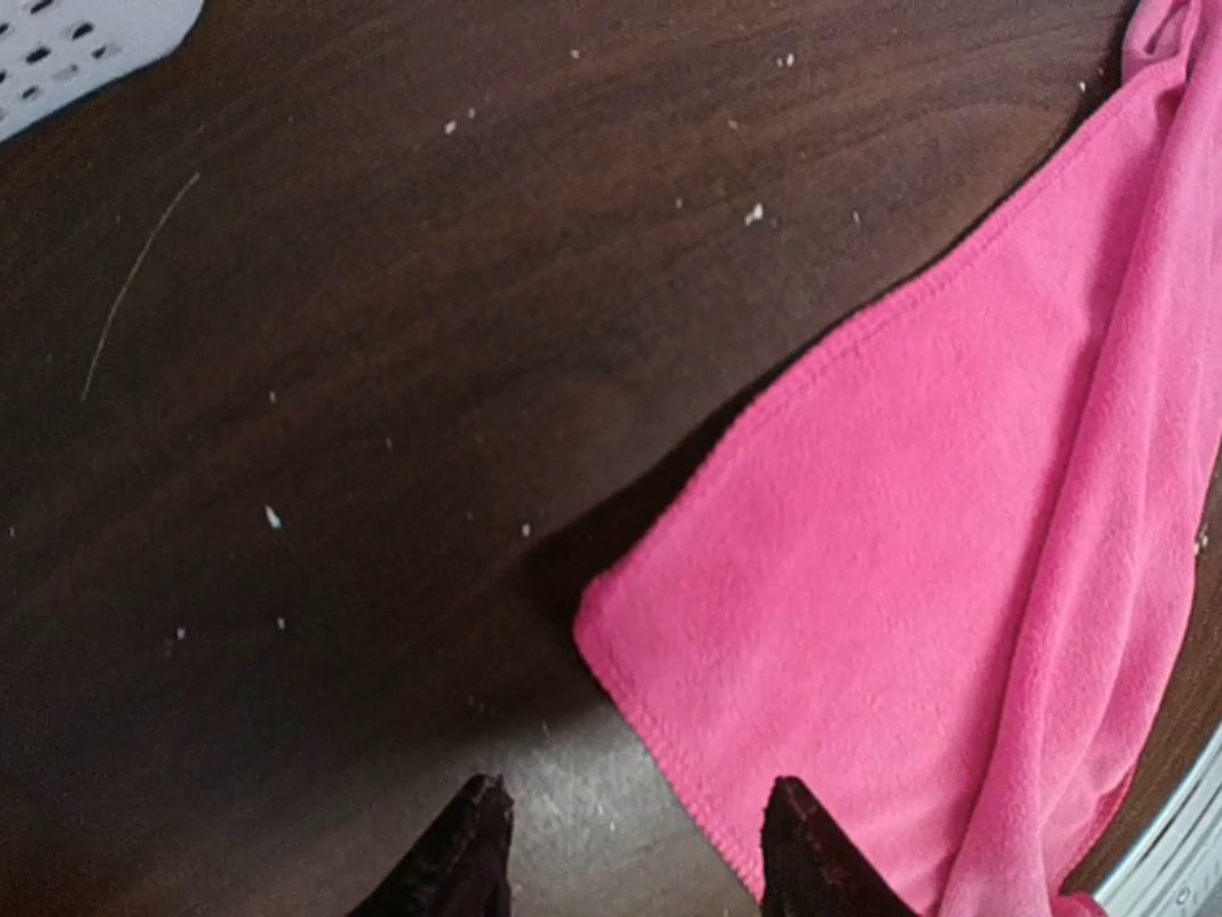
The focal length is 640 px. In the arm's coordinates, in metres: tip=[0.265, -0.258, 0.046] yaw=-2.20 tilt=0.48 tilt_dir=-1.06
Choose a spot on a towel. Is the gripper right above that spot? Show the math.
Towel: at (909, 600)
Going straight down, the gripper lands at: (595, 728)
Error right in the image ≈ 0.077 m
Error up in the image ≈ 0.024 m
Image right, in the arm's axes = (cos(yaw), sin(yaw)) = (cos(-2.20), sin(-2.20)) = (-0.589, -0.808)
Image up, in the arm's axes = (-sin(yaw), cos(yaw)) = (0.808, -0.589)
Move = error right · image right + error up · image up = 0.077 · (-0.589, -0.808) + 0.024 · (0.808, -0.589) = (-0.026, -0.076) m
Target = tip + move = (0.265, -0.258) + (-0.026, -0.076) = (0.239, -0.334) m
Distance to move = √((-0.026)² + (-0.076)²) = 0.080 m
Lined up (within 0.02 m)? 0.080 ≥ 0.02, so no
